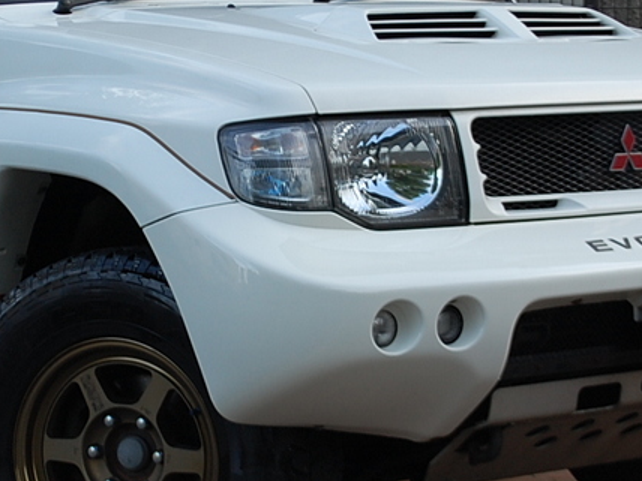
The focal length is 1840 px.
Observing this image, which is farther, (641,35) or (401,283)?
(641,35)

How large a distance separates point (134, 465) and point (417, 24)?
4.13 feet

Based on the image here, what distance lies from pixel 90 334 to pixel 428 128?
35.3 inches

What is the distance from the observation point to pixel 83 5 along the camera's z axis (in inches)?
183

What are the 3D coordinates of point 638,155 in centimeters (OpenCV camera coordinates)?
(73, -20, 425)

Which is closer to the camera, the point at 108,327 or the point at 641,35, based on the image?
the point at 108,327

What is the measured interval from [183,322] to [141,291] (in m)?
0.16

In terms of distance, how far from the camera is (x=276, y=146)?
12.5 feet

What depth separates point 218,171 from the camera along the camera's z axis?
12.6 feet

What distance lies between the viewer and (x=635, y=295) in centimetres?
399

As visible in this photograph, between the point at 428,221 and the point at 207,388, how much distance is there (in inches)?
22.9

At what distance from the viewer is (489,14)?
463cm

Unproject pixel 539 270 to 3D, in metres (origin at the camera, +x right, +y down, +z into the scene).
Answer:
(0.45, 0.06, 3.83)

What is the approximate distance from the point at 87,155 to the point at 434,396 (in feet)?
3.09

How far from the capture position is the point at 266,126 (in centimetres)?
383

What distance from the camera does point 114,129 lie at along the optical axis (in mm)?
4050

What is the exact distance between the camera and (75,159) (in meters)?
4.09

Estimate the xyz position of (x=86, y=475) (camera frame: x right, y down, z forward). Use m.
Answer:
(-0.55, 0.55, 4.28)

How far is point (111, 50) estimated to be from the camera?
4.23m

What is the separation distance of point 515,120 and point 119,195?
2.91 ft

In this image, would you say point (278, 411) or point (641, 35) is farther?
point (641, 35)
